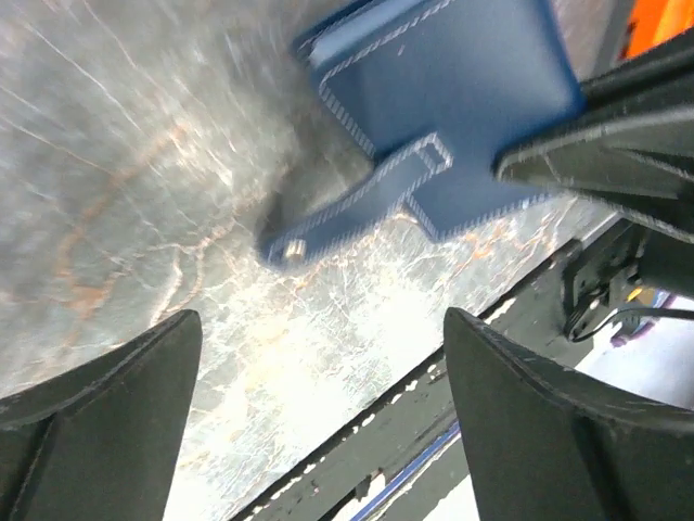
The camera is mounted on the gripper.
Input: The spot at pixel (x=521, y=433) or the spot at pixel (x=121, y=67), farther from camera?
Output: The spot at pixel (x=121, y=67)
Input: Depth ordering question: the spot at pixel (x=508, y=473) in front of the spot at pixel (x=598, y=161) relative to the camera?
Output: Yes
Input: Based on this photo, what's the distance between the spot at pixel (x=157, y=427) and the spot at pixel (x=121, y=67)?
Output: 11 centimetres
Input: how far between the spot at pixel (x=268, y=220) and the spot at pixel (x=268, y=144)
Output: 3 centimetres
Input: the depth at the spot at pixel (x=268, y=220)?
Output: 19 centimetres
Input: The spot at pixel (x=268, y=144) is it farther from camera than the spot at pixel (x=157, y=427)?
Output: Yes
